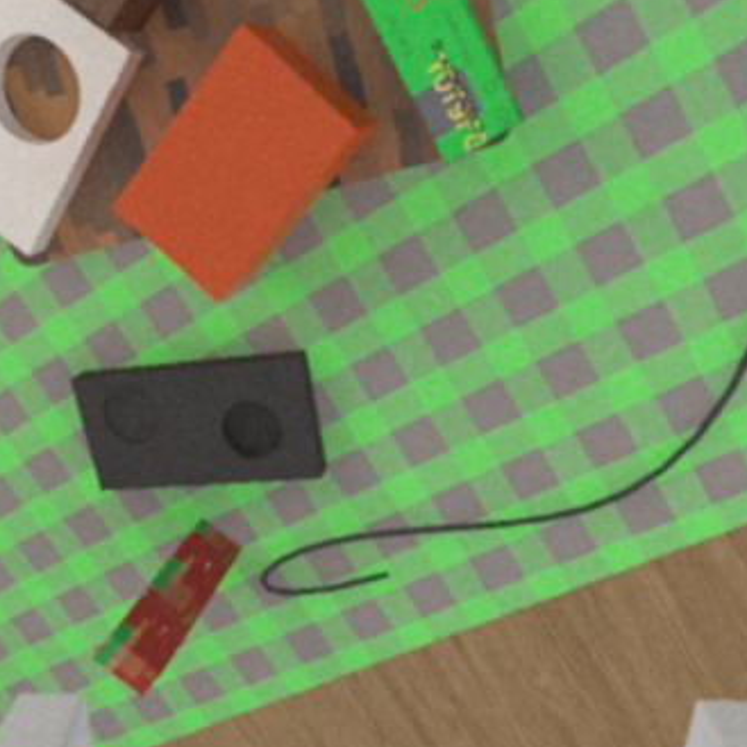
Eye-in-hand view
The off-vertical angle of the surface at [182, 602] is 0°.
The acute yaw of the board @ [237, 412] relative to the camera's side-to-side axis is 9°.
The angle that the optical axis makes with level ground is 68°.
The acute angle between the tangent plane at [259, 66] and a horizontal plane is 0°.
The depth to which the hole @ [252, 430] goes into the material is 0.9 cm.
